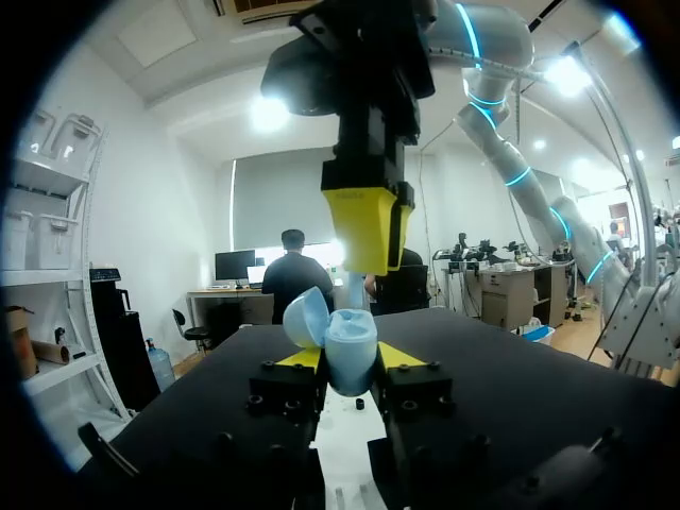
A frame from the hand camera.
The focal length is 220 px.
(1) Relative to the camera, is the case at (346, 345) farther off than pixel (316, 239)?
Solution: Nope
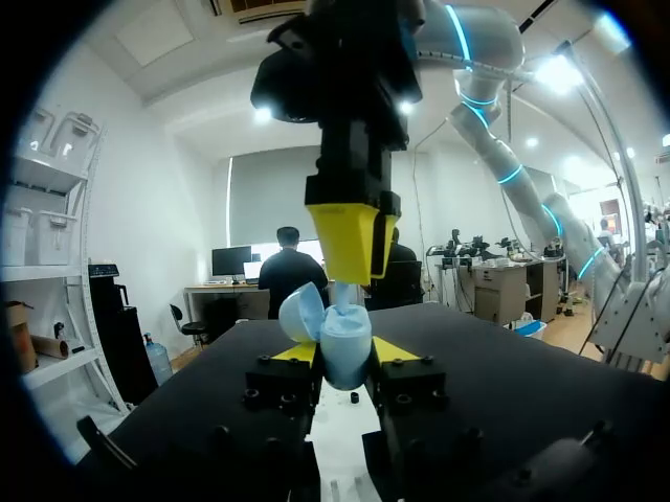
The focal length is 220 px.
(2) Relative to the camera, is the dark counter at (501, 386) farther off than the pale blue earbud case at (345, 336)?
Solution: Yep
